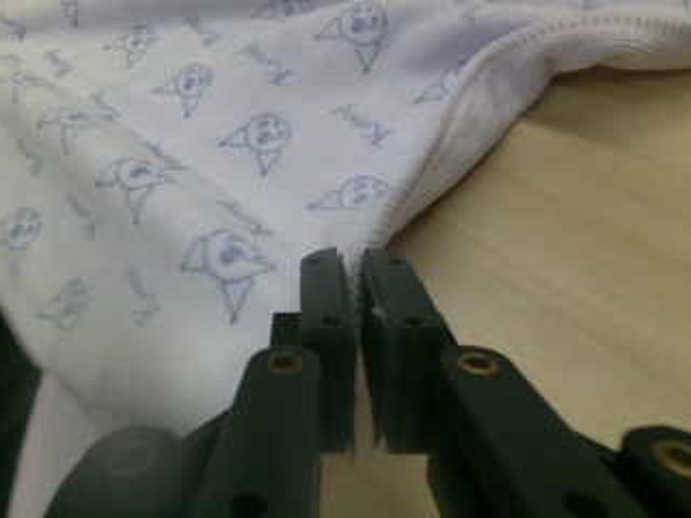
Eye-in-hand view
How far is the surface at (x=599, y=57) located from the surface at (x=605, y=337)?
Roughly 10.7 cm.
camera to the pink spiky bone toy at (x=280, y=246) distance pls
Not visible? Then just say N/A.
N/A
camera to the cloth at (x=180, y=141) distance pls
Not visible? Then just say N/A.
I'd say 20.5 cm.
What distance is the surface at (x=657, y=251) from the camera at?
It's 15.4 cm away.
